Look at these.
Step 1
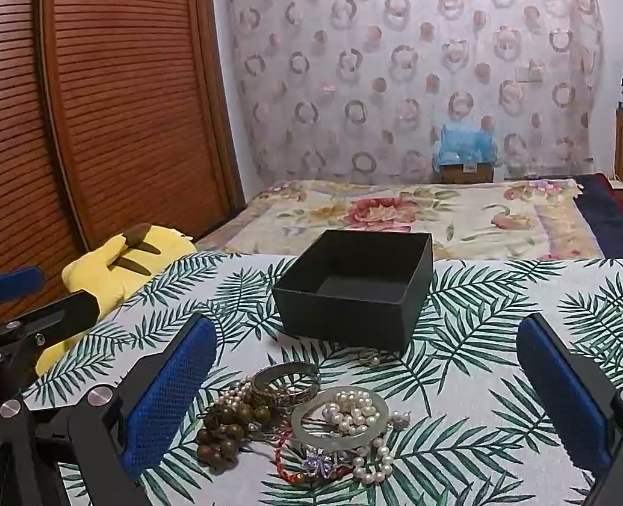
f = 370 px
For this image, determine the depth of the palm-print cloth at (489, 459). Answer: approximately 20.2cm
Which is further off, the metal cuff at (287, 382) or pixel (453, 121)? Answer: pixel (453, 121)
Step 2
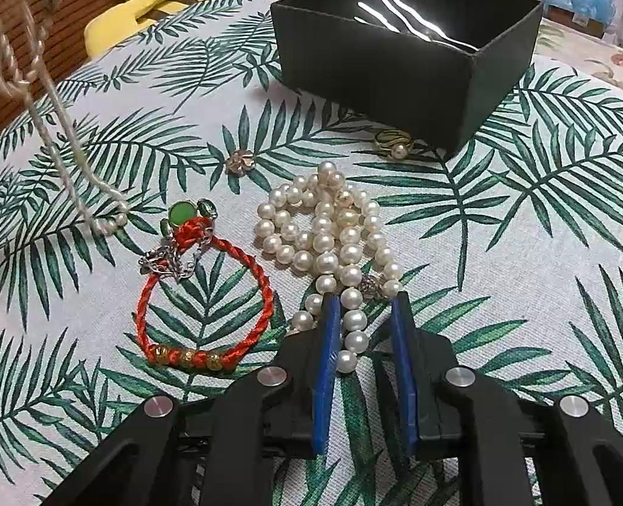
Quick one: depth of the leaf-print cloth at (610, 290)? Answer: approximately 11.7cm
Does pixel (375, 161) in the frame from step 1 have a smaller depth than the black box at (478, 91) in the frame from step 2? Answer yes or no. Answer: no
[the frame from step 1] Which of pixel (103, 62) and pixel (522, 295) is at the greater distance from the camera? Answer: pixel (103, 62)
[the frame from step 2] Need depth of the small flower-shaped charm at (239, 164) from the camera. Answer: approximately 18.2cm
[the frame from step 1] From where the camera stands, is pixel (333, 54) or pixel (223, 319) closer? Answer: pixel (223, 319)
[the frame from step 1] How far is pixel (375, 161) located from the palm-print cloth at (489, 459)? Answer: approximately 216.6cm
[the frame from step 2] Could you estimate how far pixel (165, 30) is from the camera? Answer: approximately 33.9cm
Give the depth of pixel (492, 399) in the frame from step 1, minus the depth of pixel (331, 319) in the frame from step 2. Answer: 13.7cm
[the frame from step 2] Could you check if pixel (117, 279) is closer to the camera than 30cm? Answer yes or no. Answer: yes
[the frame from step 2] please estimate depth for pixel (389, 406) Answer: approximately 11.2cm
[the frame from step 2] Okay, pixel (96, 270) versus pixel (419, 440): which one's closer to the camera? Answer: pixel (419, 440)
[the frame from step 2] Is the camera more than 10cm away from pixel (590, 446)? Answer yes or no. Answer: no
